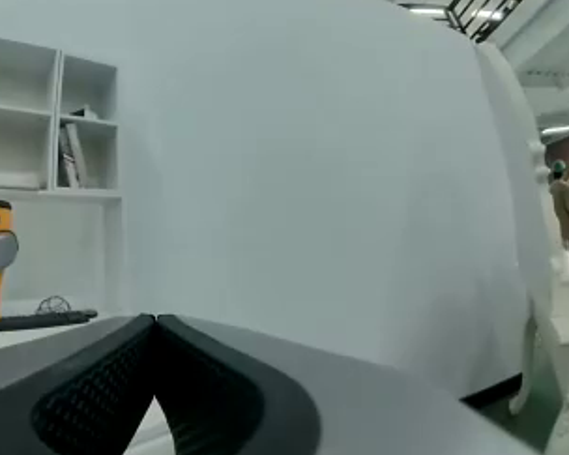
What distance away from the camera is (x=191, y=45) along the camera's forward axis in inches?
51.00

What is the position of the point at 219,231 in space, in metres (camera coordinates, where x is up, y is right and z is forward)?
(-0.021, -0.283, 1.271)

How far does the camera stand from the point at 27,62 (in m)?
0.707

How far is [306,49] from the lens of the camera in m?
1.412

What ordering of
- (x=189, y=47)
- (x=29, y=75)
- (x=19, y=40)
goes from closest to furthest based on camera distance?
(x=19, y=40), (x=29, y=75), (x=189, y=47)

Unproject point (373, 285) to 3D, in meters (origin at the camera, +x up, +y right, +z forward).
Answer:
(-0.262, 0.406, 1.379)

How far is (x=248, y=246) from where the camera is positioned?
1.287 m

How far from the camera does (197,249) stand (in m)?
1.248

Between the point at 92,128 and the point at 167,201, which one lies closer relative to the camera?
the point at 92,128

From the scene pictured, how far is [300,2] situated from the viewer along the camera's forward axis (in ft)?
4.724

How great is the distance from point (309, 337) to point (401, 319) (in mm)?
438

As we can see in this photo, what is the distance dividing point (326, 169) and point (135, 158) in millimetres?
929

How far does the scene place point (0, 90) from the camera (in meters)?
0.695

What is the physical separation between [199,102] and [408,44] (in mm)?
1294

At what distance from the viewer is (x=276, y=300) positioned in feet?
4.247

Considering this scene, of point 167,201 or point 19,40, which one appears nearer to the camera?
point 19,40

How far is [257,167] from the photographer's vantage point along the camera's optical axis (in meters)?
1.320

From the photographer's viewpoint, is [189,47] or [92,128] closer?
[92,128]

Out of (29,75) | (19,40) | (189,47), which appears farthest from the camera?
(189,47)

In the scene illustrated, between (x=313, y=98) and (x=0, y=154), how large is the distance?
1.499 m

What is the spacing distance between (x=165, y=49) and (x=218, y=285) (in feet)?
4.213

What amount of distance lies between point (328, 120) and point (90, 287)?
1.432 metres

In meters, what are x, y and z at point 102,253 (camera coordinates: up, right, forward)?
(-0.151, -0.802, 1.110)
